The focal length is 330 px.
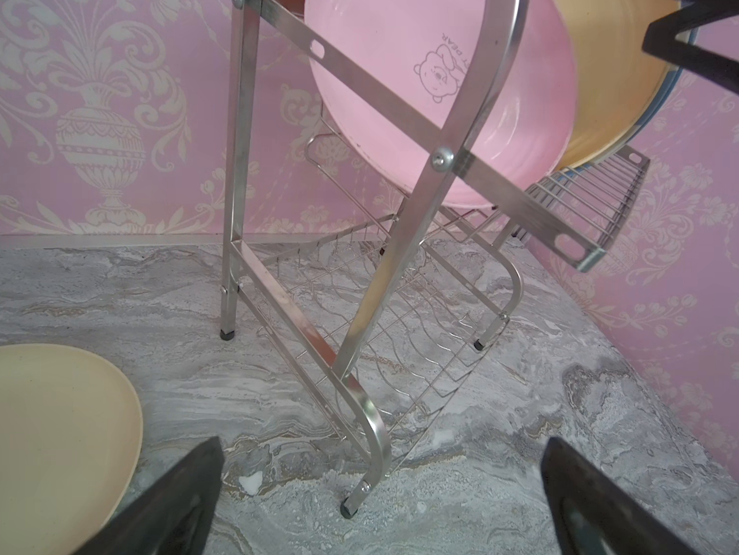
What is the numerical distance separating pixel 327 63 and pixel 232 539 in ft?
1.158

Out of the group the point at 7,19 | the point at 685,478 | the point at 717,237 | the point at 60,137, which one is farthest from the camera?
the point at 717,237

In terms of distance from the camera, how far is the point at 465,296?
0.624 m

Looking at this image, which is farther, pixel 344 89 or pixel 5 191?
pixel 5 191

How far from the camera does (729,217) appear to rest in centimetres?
56.2

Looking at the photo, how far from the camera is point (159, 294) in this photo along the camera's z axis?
0.420 m

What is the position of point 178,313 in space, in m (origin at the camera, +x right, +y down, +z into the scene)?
(-0.232, 0.040, 0.412)

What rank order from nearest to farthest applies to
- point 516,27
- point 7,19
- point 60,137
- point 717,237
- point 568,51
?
point 516,27 → point 568,51 → point 7,19 → point 60,137 → point 717,237

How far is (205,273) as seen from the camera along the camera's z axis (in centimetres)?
46.3

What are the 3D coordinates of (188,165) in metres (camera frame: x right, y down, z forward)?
(-0.242, -0.141, 0.449)

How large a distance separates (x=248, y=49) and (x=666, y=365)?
87.7 centimetres

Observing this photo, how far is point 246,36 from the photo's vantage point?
0.656 ft

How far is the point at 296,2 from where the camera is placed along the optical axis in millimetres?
224

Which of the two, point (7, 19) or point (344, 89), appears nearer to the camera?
point (344, 89)

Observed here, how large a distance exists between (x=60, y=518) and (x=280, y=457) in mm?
166

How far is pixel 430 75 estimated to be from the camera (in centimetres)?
24.4

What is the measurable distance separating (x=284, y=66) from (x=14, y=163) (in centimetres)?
31.6

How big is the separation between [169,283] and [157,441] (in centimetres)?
18.7

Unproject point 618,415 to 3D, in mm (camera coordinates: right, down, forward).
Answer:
(426, 219, 551)

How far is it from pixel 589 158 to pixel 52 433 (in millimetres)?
497

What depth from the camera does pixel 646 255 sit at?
2.200 ft

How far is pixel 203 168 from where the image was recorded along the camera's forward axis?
45.9 cm

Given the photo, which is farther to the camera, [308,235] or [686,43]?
[308,235]
